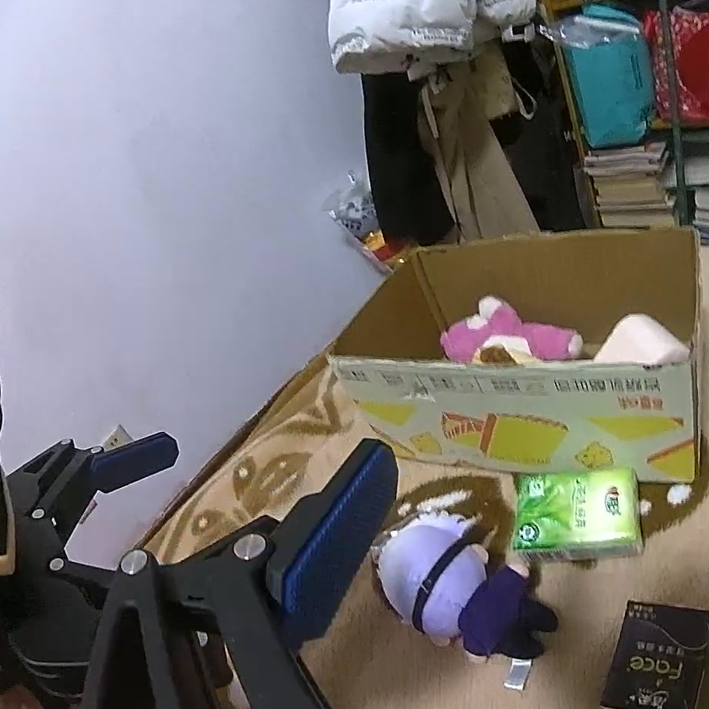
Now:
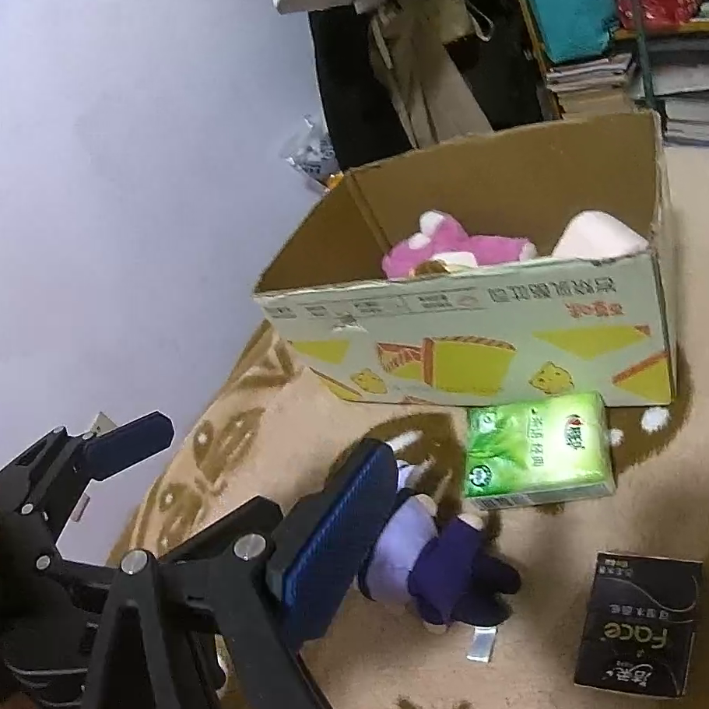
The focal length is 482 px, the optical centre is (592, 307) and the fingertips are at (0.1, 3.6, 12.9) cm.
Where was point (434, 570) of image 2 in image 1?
[483, 608]
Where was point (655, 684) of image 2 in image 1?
[670, 708]
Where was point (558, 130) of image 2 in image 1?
[610, 238]
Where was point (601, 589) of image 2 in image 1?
[629, 629]
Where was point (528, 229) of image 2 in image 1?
[577, 322]
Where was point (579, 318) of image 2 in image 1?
[626, 409]
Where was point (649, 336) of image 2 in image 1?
[682, 427]
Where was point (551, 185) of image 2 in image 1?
[601, 286]
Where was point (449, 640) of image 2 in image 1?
[487, 670]
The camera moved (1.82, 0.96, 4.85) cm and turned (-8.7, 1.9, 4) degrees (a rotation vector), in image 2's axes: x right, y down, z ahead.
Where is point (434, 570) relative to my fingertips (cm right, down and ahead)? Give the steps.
Same point in image 1: (483, 608)
Lens distortion: too large to triangulate
Depth by eye ≈ 18.9 cm
Right of the camera ≈ -7.3 cm
Down from the camera ≈ 12.1 cm
From the fingertips = (right, down, depth) - fingertips = (-7.3, 12.1, 18.9) - (0.1, 3.6, 12.9) = (-7.4, 8.5, 6.0) cm
Between the fingers? no
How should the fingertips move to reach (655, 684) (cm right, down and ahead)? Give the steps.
Same point in image 1: (670, 708)
Lens distortion: too large to triangulate
Depth by eye ≈ 15.1 cm
Right of the camera ≈ 2.6 cm
Down from the camera ≈ 15.4 cm
From the fingertips = (right, down, depth) - fingertips = (2.6, 15.4, 15.1) - (0.1, 3.6, 12.9) = (2.5, 11.8, 2.2) cm
Between the fingers? no
